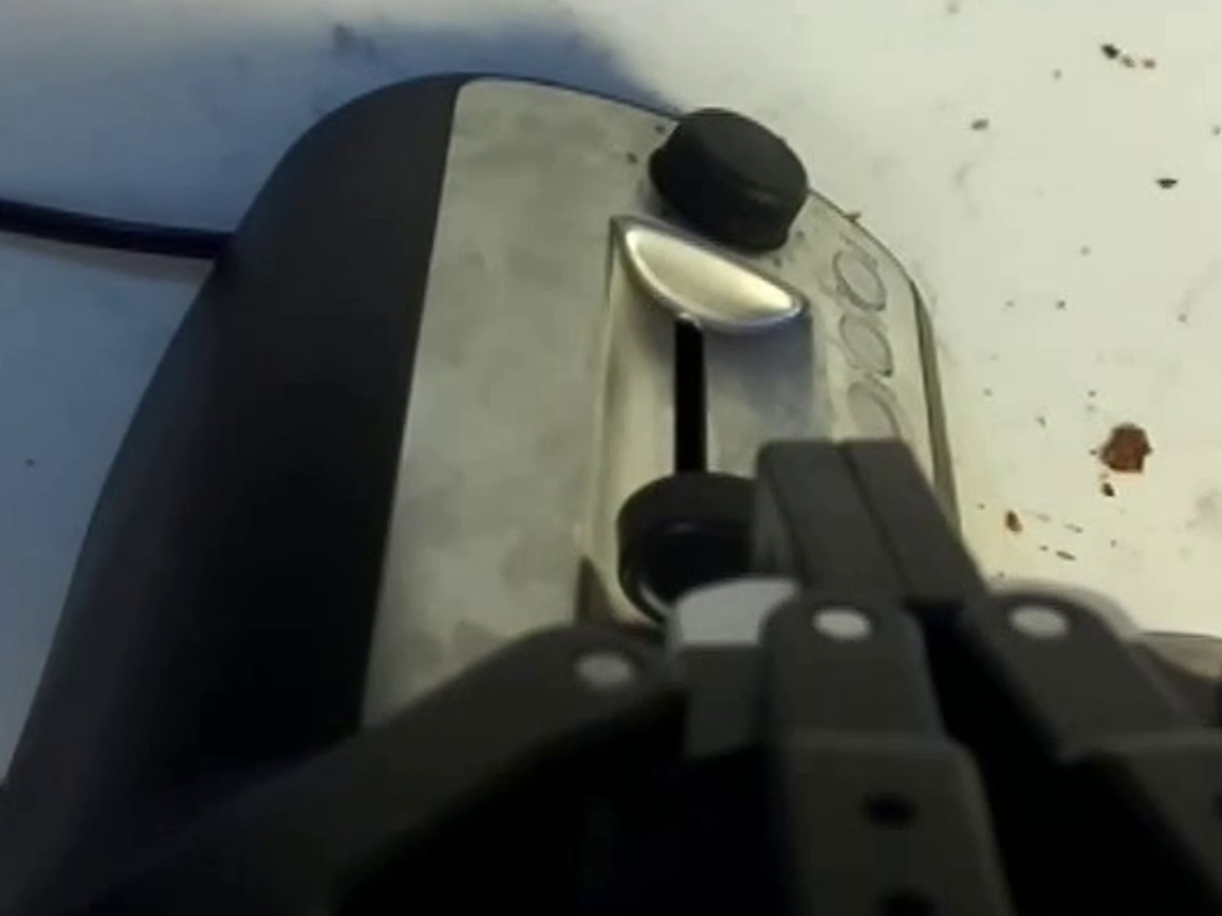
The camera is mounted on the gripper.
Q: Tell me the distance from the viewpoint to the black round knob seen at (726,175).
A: That's 30.1 cm.
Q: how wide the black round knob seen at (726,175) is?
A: Approximately 2.7 cm.
